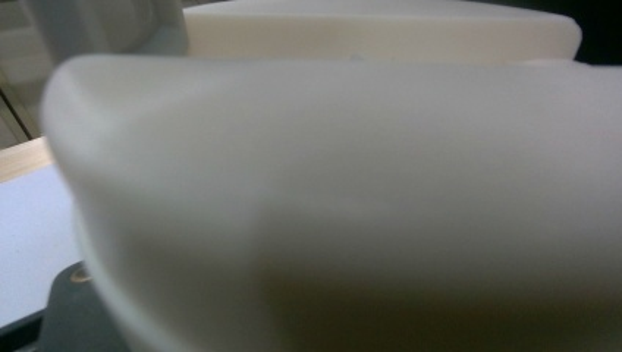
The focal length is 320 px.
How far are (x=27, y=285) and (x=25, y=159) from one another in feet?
0.58

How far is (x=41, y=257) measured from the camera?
156mm

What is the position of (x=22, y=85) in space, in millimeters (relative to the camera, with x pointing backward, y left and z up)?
(-1031, 941, 295)

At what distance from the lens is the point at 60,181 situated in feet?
0.67

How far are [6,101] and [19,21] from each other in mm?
256

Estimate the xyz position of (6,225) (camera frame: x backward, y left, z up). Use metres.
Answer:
(-0.174, 0.167, -0.027)

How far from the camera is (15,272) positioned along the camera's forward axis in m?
0.15

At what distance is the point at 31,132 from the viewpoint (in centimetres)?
109.9

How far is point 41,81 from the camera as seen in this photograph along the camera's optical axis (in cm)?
106.3

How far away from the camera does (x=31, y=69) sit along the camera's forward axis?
1.03 m

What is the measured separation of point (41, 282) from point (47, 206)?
6.1cm

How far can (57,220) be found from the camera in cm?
17.6

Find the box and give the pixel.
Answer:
[330,182]

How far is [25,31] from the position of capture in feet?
3.23
